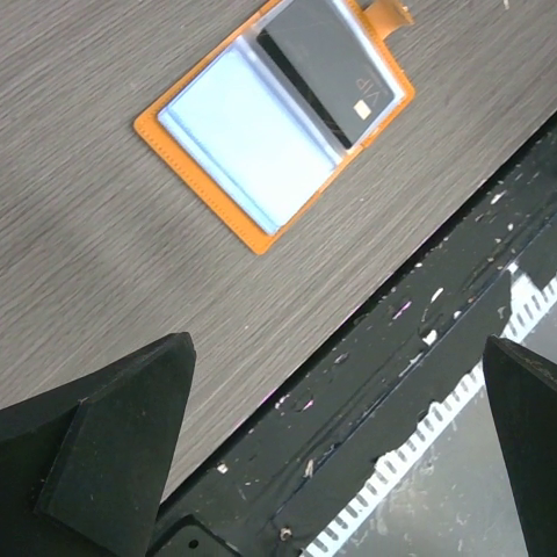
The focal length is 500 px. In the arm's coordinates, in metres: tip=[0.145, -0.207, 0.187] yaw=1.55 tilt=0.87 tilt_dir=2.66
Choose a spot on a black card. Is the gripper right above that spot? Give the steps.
Black card: pixel (306, 40)
Where the gripper would land: (204, 280)
Gap right in the image ≈ 0.062 m
Gap up in the image ≈ 0.143 m
Image right, in the arm's axes = (cos(yaw), sin(yaw)) = (cos(1.55), sin(1.55)) = (0.021, 1.000)
Image up, in the arm's axes = (-sin(yaw), cos(yaw)) = (-1.000, 0.021)
Move = gap right × image right + gap up × image up = 0.062 × (0.021, 1.000) + 0.143 × (-1.000, 0.021) = (-0.142, 0.065) m
New position = tip + move = (0.145, -0.207) + (-0.142, 0.065) = (0.003, -0.142) m
Length of the move = √((-0.142)² + 0.065²) = 0.156 m
Lined up (within 0.02 m)? 0.156 ≥ 0.02, so no
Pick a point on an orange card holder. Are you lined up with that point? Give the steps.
Orange card holder: pixel (344, 122)
Where the gripper would land: (204, 280)
Gap right in the image ≈ 0.088 m
Gap up in the image ≈ 0.097 m
Image right, in the arm's axes = (cos(yaw), sin(yaw)) = (cos(1.55), sin(1.55)) = (0.021, 1.000)
Image up, in the arm's axes = (-sin(yaw), cos(yaw)) = (-1.000, 0.021)
Move = gap right × image right + gap up × image up = 0.088 × (0.021, 1.000) + 0.097 × (-1.000, 0.021) = (-0.095, 0.090) m
New position = tip + move = (0.145, -0.207) + (-0.095, 0.090) = (0.050, -0.117) m
Length of the move = √((-0.095)² + 0.090²) = 0.131 m
Lined up (within 0.02 m)? 0.131 ≥ 0.02, so no
